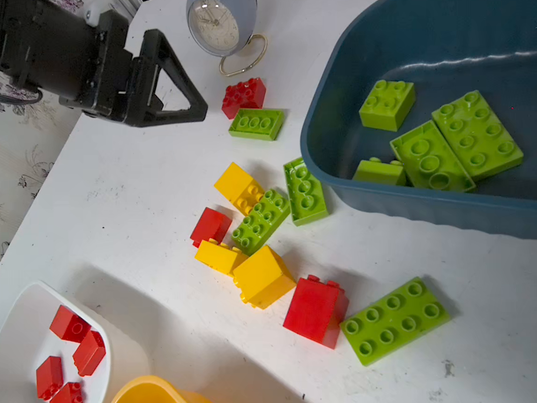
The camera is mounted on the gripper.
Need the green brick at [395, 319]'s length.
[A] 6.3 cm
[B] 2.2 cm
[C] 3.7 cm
A
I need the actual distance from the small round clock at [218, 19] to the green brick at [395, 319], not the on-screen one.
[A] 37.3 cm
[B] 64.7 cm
A
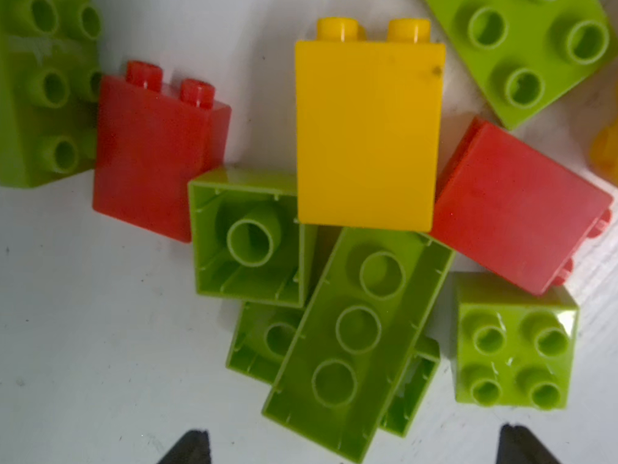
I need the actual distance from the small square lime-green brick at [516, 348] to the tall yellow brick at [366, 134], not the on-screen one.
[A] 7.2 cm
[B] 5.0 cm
A
